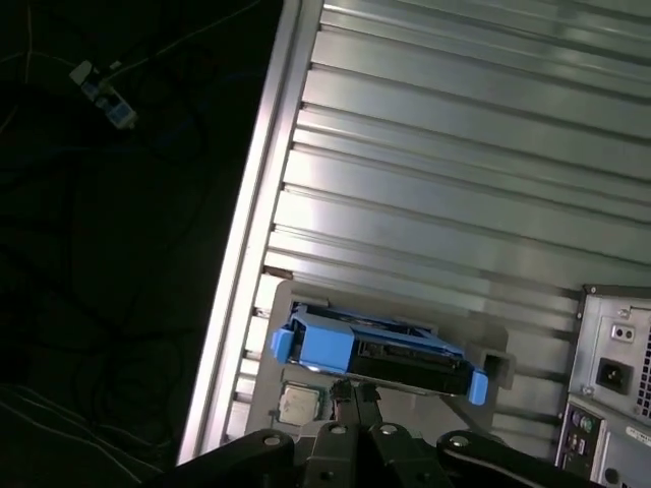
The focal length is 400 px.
What depth would a depth sensor at the camera report for the surface at (x=197, y=268) (cm)?
119.9 cm.
What depth would a depth sensor at the camera report for the surface at (x=153, y=375) (cm)?
118.9 cm.
What depth would a depth sensor at the camera report for the surface at (x=192, y=297) (cm)?
119.6 cm.
What depth would a depth sensor at the camera report for the surface at (x=240, y=211) (cm)?
37.6 cm.
What depth would a depth sensor at the camera report for the surface at (x=385, y=271) (cm)?
37.7 cm.
What depth would a depth sensor at the camera report for the surface at (x=436, y=50) (cm)?
38.8 cm.
depth of the surface at (x=366, y=24)
[cm]
38.7 cm.
